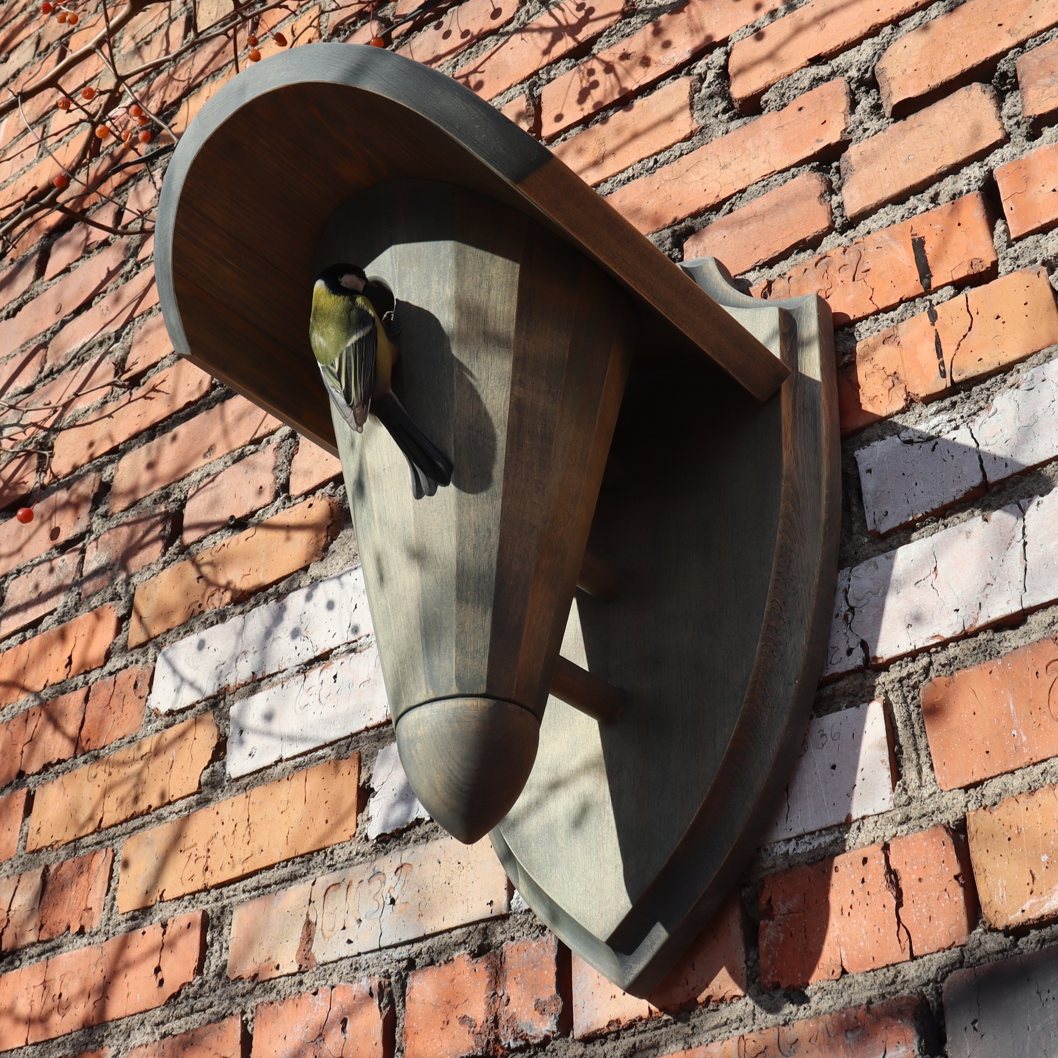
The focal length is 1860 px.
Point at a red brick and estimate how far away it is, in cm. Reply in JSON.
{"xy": [240, 834], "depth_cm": 147.8}
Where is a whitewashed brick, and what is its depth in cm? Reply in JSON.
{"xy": [367, 909], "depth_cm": 135.8}
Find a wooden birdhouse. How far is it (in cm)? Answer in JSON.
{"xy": [562, 482], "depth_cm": 113.2}
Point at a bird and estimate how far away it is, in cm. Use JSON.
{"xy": [368, 368], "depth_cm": 110.9}
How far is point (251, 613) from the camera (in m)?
1.586
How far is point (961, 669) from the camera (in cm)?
115.2
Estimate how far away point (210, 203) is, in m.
1.218
